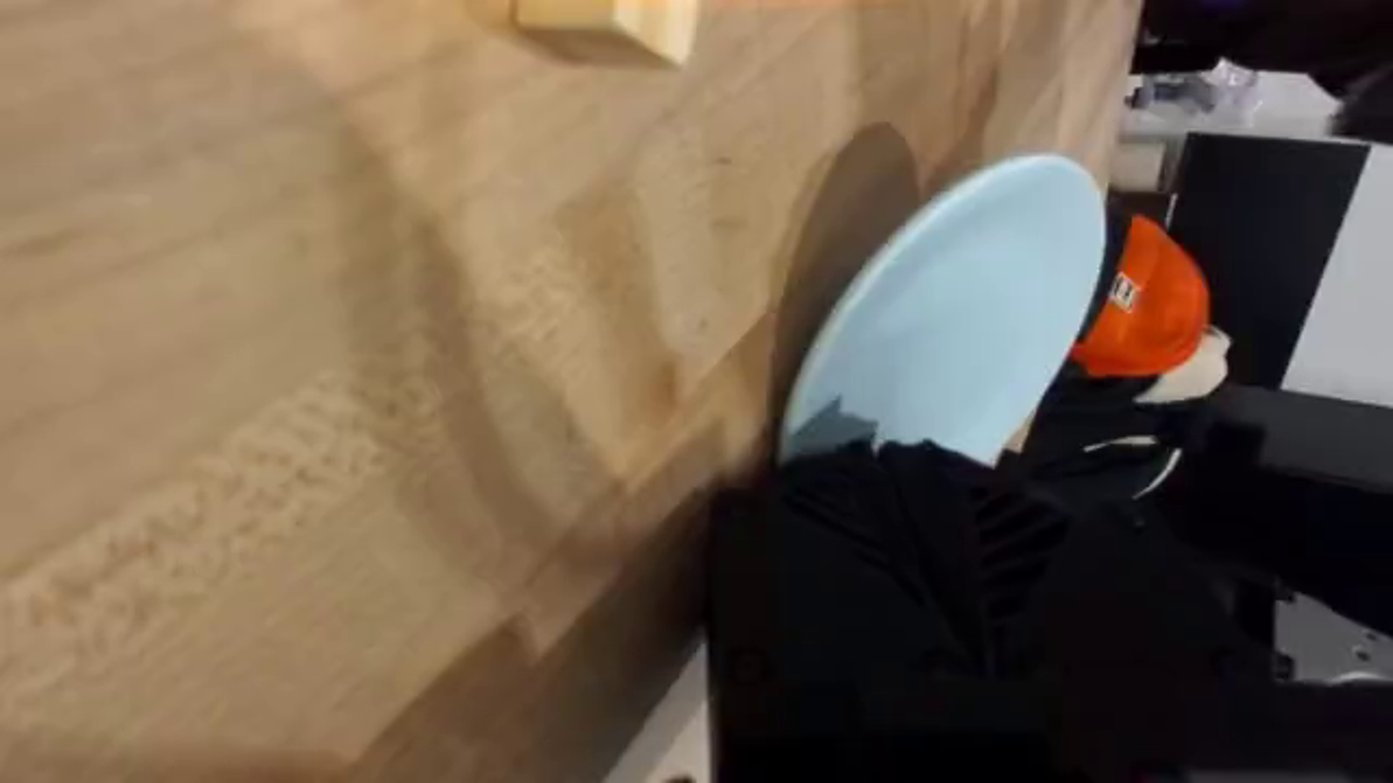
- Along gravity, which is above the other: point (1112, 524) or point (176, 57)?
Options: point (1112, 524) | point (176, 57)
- point (1112, 524)
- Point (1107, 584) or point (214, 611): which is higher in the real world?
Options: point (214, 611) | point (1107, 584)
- point (1107, 584)
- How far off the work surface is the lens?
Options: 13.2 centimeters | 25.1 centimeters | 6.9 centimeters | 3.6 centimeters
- 6.9 centimeters
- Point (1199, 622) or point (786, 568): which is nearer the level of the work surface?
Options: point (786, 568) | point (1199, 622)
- point (786, 568)
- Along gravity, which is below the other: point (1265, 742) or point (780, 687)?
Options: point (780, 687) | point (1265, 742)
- point (780, 687)
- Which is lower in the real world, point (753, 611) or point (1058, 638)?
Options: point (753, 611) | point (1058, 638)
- point (753, 611)
